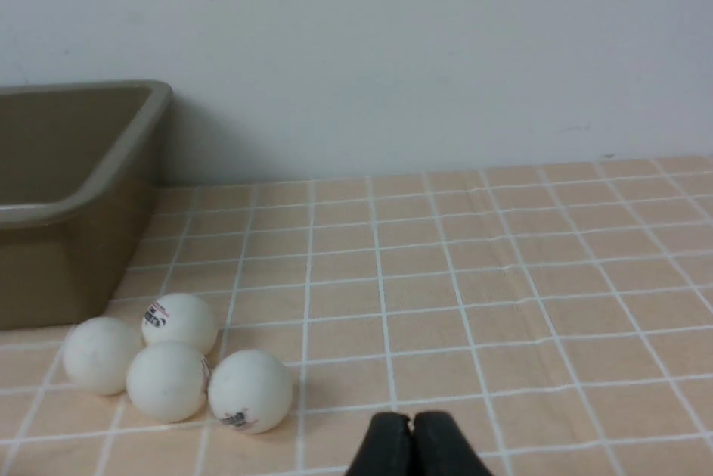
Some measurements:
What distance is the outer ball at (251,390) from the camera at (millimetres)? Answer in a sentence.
Relative to the camera, the outer ball at (251,390) sits at a depth of 319 mm.
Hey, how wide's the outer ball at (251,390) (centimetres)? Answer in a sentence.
A grasp on the outer ball at (251,390) requires a jaw opening of about 4.1 cm.
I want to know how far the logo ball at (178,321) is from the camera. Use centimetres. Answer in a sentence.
Along the camera's viewing axis, the logo ball at (178,321) is 36.7 cm out.
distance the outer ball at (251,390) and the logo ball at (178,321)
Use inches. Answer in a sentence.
The actual distance between the outer ball at (251,390) and the logo ball at (178,321) is close to 2.9 in.
